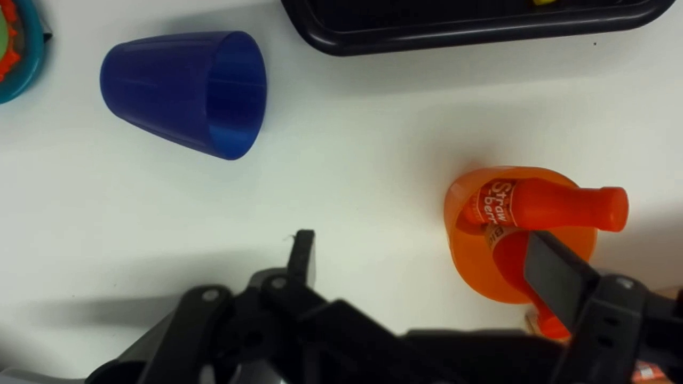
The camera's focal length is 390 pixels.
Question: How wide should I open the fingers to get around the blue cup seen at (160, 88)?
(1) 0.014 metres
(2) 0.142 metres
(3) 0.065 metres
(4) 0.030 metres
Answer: (3) 0.065 metres

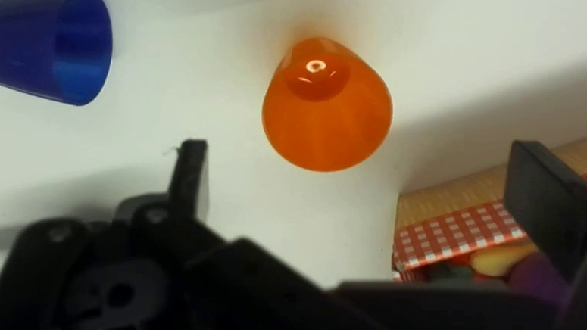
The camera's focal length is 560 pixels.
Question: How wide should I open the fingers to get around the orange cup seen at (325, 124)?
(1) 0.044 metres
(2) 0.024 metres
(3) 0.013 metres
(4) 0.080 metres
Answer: (4) 0.080 metres

